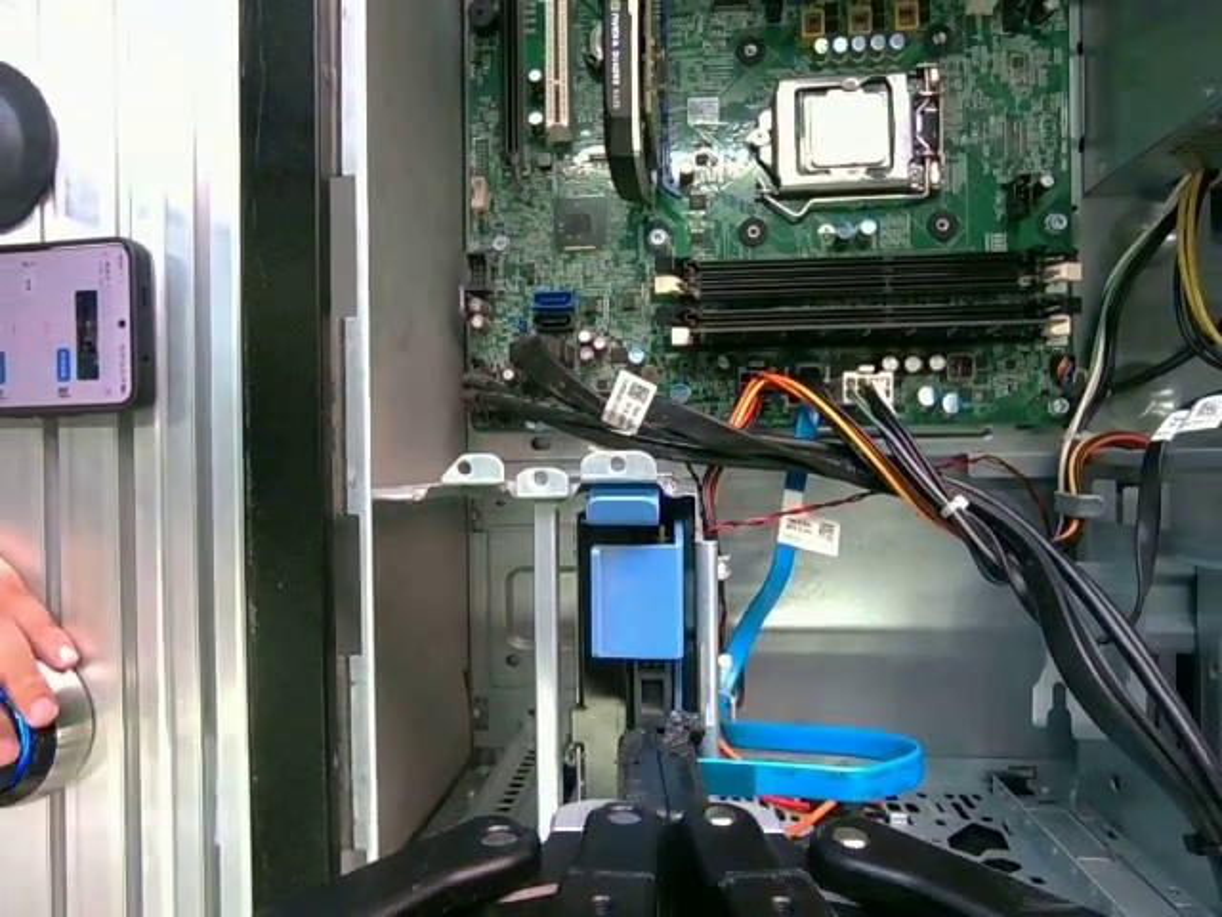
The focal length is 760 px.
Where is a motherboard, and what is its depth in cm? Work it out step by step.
Location: (728, 190)
Endpoints: (470, 214), (1074, 214)
Apparent size = 1074 - 470 = 604 px
Real size ≈ 24.3 cm
Distance from the camera = focal length · real size / apparent size = 760 · 24.3 / 604 = 30.6 cm
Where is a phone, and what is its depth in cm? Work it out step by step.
Location: (73, 297)
Endpoints: (77, 241), (77, 411)
Apparent size = 411 - 241 = 170 px
Real size ≈ 7.8 cm
Distance from the camera = focal length · real size / apparent size = 760 · 7.8 / 170 = 34.9 cm
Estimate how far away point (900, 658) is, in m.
0.321
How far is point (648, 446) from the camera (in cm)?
25.2
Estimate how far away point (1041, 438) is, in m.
0.305
